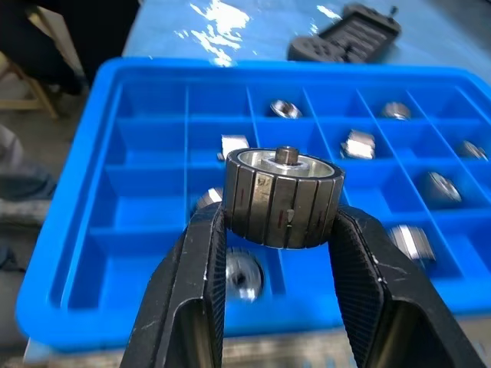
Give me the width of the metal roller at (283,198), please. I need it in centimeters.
I'd estimate 3.4 cm.
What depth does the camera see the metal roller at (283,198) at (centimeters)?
8.2 cm, roughly.
